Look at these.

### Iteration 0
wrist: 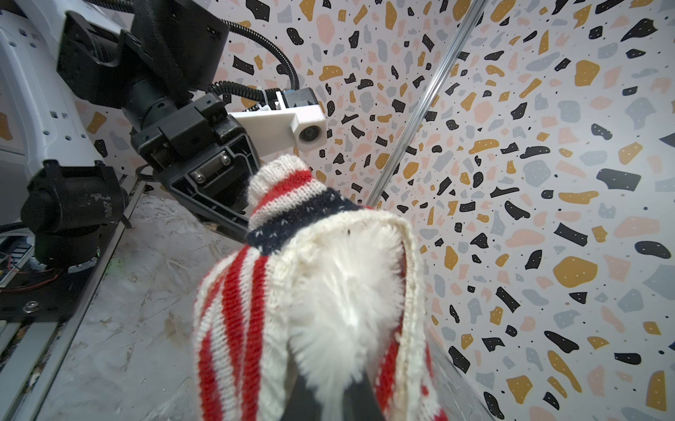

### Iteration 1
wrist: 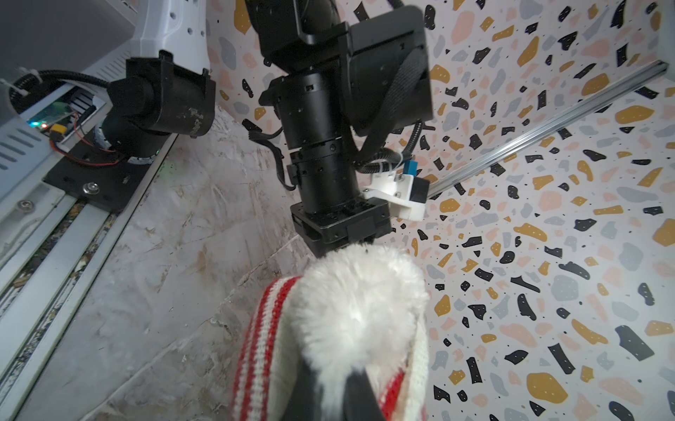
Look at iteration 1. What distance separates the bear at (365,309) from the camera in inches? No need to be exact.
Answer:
3
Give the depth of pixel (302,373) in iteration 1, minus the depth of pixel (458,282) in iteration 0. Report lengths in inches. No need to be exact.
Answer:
-23
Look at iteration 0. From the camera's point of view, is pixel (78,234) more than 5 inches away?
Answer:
Yes
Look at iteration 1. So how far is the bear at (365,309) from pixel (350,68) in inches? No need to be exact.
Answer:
6
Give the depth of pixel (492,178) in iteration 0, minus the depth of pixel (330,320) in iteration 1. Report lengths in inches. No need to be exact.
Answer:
23
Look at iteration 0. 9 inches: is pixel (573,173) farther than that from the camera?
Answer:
Yes
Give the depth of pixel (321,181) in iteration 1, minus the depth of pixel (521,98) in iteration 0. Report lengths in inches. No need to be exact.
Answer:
-17
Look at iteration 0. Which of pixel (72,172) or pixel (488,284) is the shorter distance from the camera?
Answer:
pixel (72,172)
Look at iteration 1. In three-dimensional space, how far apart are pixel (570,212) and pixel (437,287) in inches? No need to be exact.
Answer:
16
